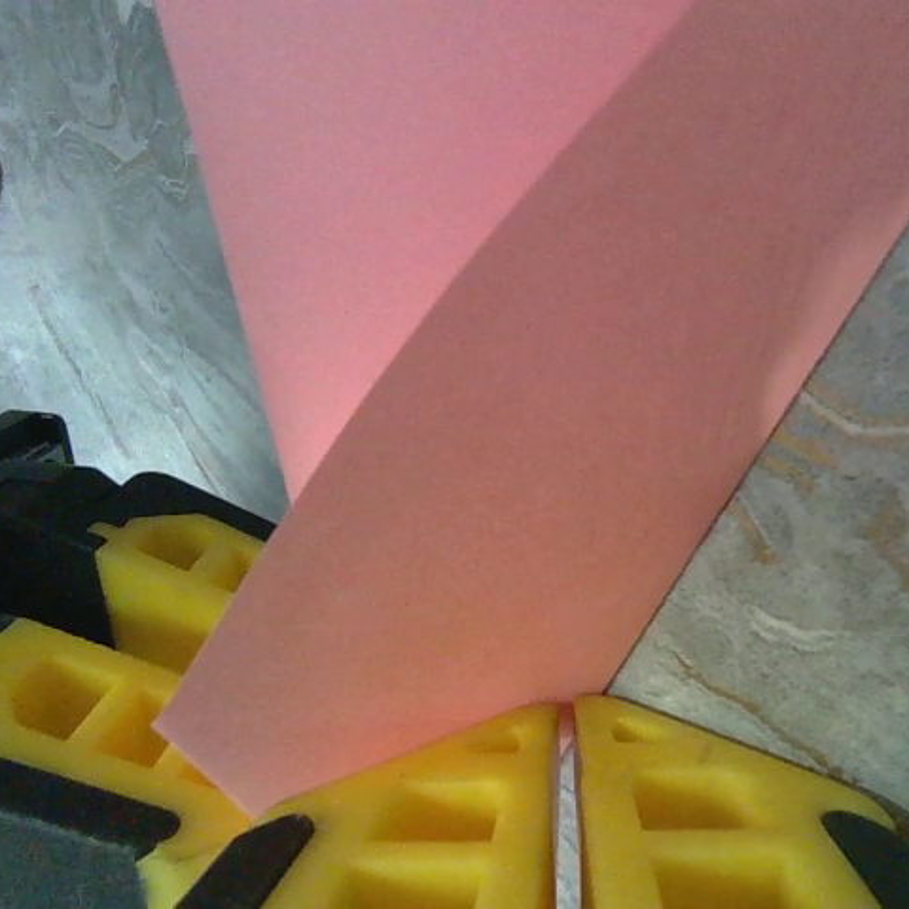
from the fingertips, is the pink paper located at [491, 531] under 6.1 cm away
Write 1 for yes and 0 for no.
1
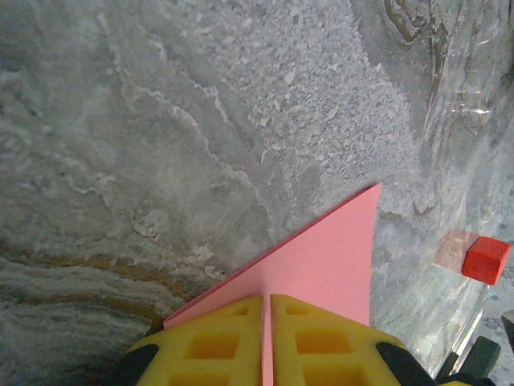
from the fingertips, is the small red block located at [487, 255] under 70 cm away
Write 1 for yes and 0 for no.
1
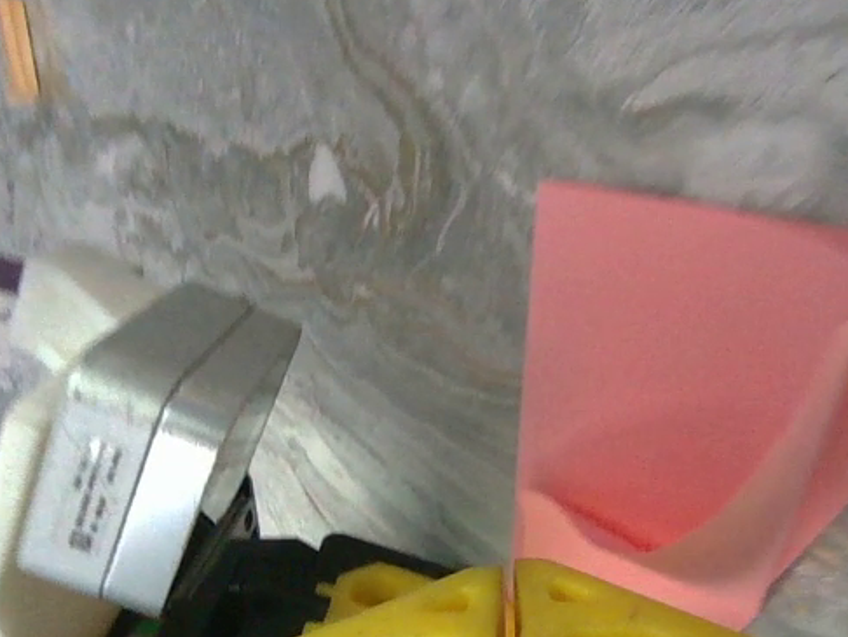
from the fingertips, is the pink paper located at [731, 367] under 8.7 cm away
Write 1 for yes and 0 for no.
1
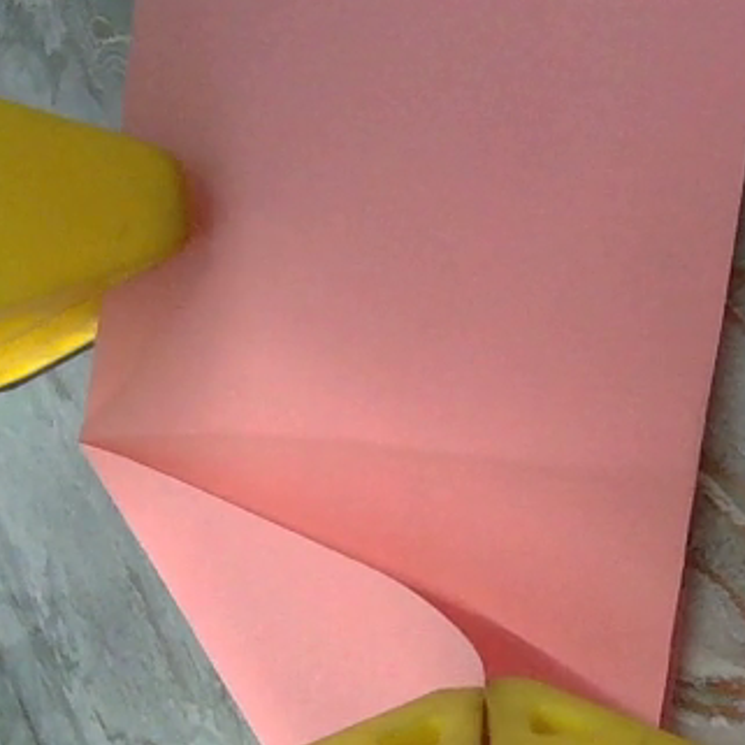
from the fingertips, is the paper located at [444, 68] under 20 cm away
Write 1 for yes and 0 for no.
1
